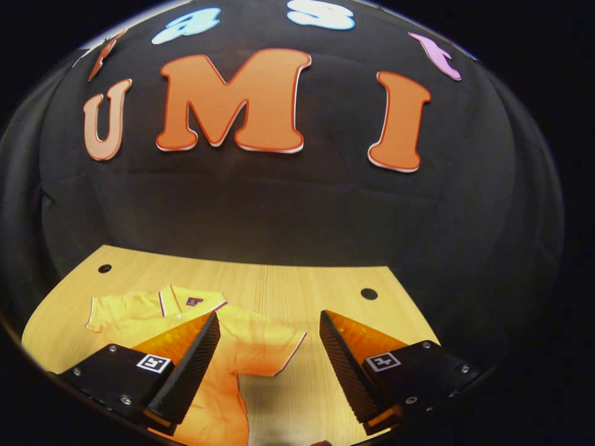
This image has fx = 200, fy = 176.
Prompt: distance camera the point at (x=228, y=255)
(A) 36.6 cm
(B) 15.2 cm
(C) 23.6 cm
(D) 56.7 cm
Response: D

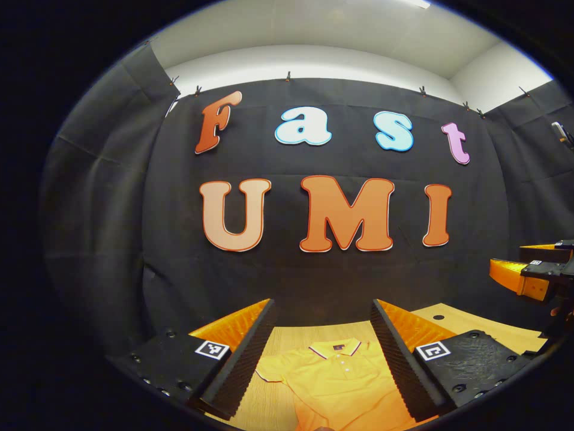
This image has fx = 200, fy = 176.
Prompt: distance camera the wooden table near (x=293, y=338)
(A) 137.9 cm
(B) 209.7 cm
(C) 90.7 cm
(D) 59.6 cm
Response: D

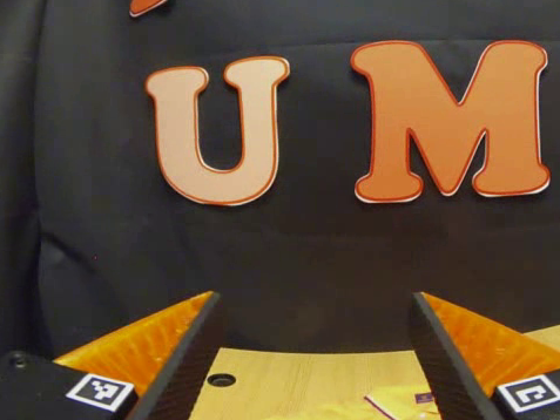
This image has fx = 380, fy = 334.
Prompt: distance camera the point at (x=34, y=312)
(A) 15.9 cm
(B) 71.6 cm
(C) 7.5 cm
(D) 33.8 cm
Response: B

